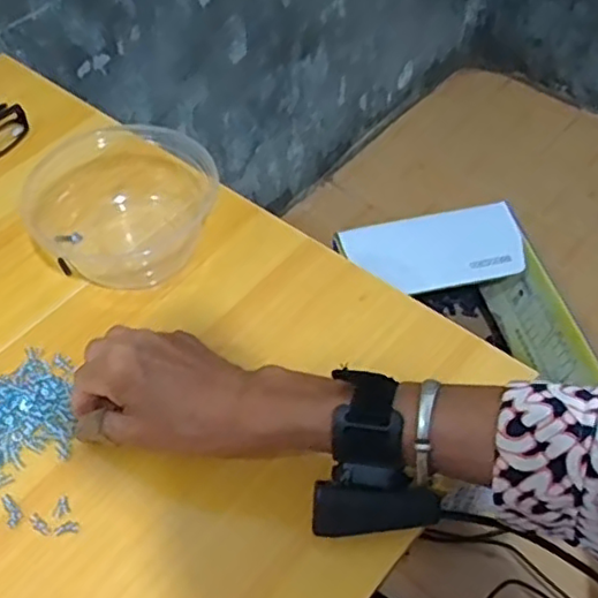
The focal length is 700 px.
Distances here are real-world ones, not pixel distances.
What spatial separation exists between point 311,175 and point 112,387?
0.97 meters

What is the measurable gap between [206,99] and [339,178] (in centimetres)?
41.0

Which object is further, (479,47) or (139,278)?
(479,47)

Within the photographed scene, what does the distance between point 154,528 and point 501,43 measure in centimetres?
136.3

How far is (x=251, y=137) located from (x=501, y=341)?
1.628ft

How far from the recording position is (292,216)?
125.2cm

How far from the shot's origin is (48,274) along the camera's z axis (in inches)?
20.56

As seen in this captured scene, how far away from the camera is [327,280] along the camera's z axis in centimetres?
51.9

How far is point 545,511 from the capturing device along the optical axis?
338 millimetres

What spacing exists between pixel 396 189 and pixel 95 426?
100.5cm

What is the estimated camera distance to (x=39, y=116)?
2.105ft

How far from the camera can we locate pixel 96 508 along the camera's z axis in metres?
0.41

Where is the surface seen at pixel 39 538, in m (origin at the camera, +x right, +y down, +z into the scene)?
(-0.152, 0.141, 0.400)

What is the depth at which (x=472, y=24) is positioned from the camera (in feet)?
4.77

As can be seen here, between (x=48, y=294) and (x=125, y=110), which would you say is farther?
(x=125, y=110)

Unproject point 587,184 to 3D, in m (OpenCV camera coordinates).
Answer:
(0.538, -0.212, 1.326)

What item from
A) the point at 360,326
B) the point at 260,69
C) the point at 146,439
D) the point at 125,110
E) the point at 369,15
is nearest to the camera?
the point at 146,439

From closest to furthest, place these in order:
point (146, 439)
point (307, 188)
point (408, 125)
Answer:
point (146, 439) < point (307, 188) < point (408, 125)

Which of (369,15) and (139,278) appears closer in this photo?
(139,278)

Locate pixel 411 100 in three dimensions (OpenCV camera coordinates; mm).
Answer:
(240, -420, 1518)

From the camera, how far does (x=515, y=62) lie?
149.7 cm

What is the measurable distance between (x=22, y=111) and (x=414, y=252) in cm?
54.4

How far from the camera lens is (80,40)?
785mm
